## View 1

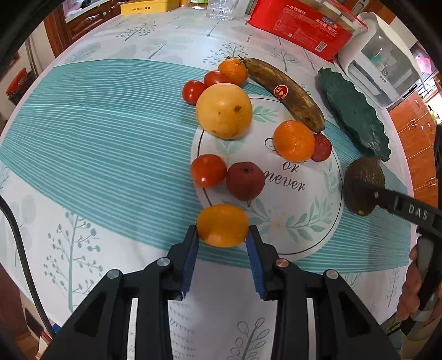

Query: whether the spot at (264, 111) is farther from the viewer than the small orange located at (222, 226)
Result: Yes.
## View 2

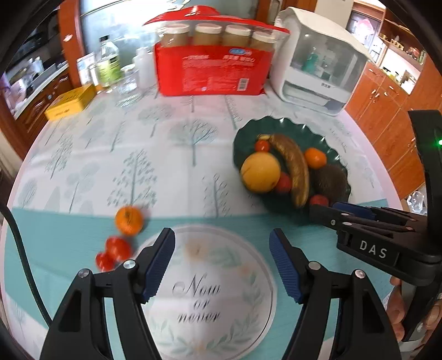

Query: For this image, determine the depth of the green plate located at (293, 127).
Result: Around 33.3 centimeters.
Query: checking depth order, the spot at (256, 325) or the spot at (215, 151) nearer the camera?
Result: Closer: the spot at (256, 325)
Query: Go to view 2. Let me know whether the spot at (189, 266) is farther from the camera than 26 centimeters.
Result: No.
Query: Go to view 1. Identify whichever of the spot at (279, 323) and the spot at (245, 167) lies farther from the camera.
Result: It's the spot at (245, 167).
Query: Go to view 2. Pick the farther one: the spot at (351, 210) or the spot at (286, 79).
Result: That would be the spot at (286, 79).
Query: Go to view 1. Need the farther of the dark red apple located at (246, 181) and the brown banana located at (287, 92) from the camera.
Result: It would be the brown banana.
